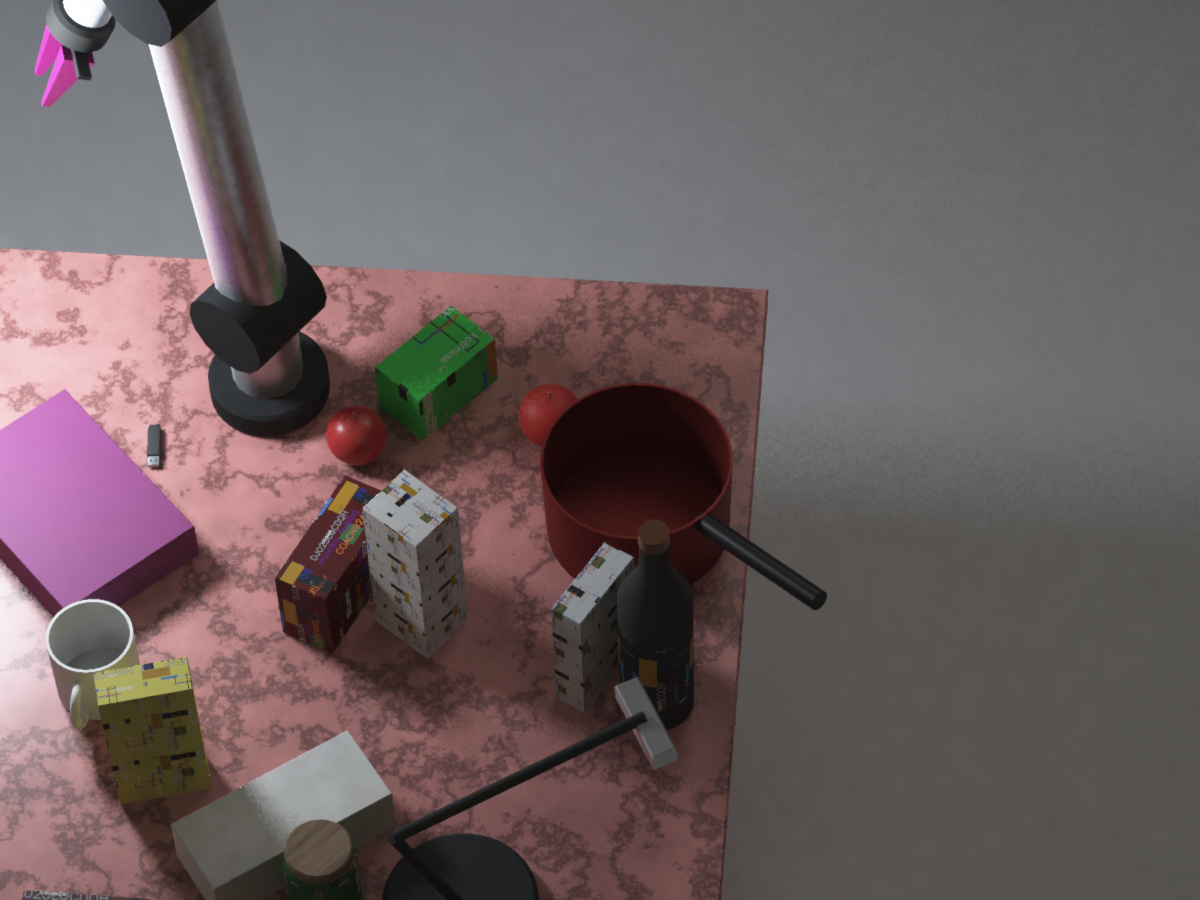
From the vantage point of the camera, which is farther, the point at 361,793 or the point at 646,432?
the point at 646,432

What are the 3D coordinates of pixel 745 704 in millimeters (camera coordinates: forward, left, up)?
(4919, -179, -312)

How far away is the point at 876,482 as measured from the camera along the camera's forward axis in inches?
201.25

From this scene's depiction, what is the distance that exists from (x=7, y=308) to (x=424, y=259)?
1.01 m

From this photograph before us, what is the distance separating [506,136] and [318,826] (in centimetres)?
177.0

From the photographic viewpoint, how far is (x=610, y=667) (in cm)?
411.1

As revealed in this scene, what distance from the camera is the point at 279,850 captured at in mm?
3944

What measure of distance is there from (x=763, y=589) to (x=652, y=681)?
40.00 inches

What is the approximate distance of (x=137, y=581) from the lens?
418.8 cm

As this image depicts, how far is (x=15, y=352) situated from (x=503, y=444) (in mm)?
554

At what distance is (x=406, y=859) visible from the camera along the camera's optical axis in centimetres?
385.4

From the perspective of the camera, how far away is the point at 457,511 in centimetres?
401.4

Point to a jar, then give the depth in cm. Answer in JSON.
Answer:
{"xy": [321, 863], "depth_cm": 386.6}

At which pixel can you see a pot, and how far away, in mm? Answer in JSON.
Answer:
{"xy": [646, 475], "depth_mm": 4276}

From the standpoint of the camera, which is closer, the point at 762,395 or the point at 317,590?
the point at 317,590

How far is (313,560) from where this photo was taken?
4.10 m

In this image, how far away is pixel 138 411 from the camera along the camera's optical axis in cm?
434.7

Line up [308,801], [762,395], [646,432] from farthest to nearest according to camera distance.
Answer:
[762,395]
[646,432]
[308,801]

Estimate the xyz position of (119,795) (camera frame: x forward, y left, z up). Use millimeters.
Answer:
(4039, 484, -348)
